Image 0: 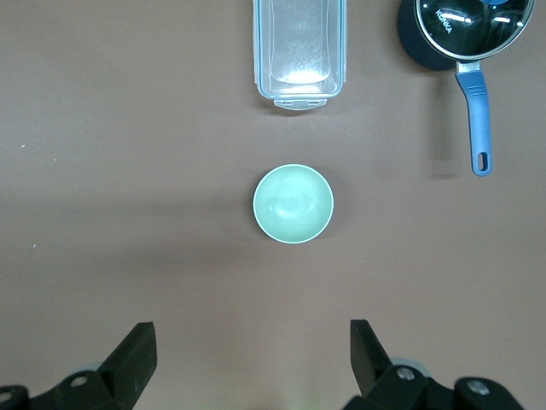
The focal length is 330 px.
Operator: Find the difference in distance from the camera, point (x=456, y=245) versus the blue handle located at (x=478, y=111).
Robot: 12.4 cm
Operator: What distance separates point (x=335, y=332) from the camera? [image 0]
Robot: 64.1 cm
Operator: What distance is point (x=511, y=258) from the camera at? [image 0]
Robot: 62.3 cm
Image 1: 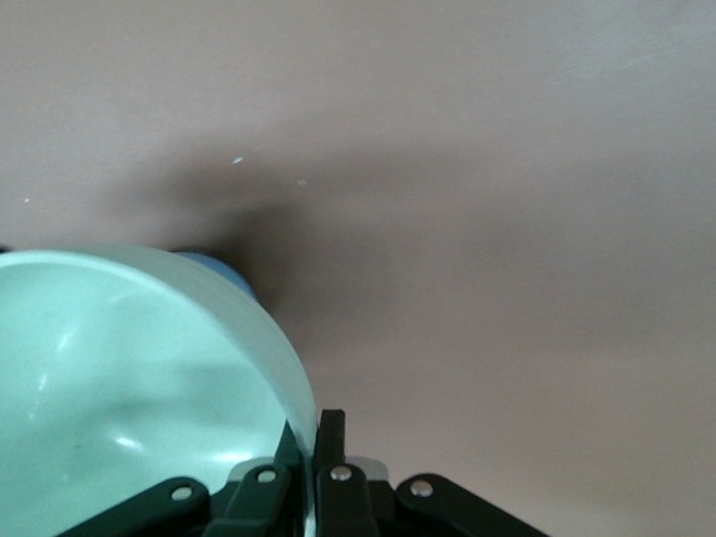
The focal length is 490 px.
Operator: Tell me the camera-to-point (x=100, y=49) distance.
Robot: 40.0 cm
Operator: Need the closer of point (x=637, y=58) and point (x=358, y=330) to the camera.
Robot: point (x=637, y=58)
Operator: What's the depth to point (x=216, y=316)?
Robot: 12.6 cm
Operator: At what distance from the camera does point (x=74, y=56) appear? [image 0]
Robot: 55.7 cm
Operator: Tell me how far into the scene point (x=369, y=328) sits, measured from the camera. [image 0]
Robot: 13.8 cm
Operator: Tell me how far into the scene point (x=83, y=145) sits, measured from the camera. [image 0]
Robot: 58.1 cm
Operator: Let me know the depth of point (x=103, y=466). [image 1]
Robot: 18.4 cm
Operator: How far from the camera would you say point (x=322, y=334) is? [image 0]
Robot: 64.1 cm
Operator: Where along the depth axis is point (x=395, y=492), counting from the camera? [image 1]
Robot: 11.2 cm
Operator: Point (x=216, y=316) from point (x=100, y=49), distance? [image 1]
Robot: 38.3 cm
